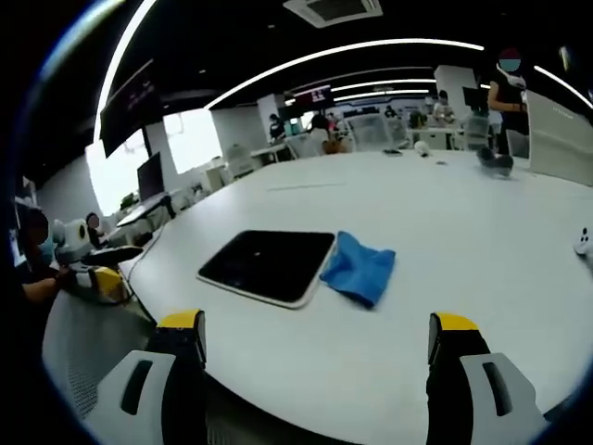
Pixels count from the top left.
Which one is closer to the lens, pixel 217,133 or the blue cloth @ 359,267, in this image? the blue cloth @ 359,267
Next: depth of pixel 375,209 minus depth of pixel 425,319. 241 mm
From where the camera sits, does pixel 238,156 lie nearer than the white table @ 463,241? Reply YES or NO. NO
closer one? pixel 312,83 / pixel 350,250 pixel 350,250
So how far is pixel 217,133 from the white table @ 463,241? 6327 mm
